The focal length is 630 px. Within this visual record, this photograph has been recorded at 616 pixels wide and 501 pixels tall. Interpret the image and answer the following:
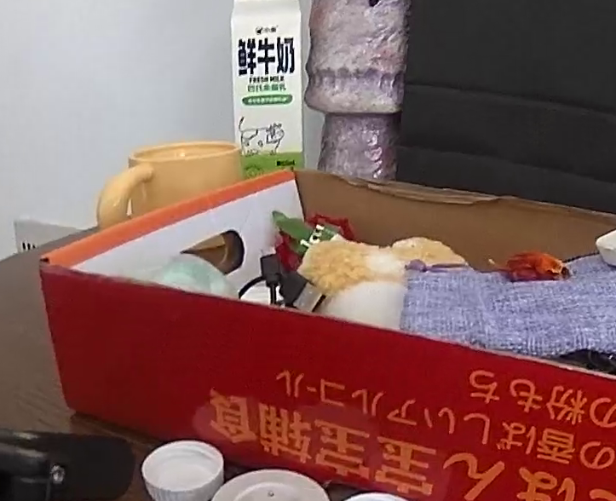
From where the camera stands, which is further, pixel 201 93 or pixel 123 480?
pixel 201 93

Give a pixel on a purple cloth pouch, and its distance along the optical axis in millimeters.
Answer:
(588,306), 191 millimeters

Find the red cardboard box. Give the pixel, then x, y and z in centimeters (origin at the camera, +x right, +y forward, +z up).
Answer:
[434, 425], at (3.8, 18.3, -5.2)

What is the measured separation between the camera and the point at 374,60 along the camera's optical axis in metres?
0.635

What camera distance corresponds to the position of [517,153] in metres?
0.571

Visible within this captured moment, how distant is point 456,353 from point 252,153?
527mm

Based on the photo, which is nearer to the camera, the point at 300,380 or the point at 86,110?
the point at 300,380

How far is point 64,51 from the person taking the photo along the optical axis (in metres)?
1.094

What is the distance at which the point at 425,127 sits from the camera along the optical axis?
2.044ft

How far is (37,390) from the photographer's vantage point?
292mm

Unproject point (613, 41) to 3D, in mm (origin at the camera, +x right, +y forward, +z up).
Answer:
(259, 493, 198)

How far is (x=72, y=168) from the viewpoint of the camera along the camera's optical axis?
1155mm

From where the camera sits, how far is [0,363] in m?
0.324

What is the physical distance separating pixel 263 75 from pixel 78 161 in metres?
0.617

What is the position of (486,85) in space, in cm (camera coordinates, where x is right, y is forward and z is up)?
(16.4, 57.7, 16.3)

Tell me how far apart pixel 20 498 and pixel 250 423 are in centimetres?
11.6

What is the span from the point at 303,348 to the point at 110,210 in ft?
0.992

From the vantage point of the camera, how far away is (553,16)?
52.4cm

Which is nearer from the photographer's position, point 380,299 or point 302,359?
point 302,359
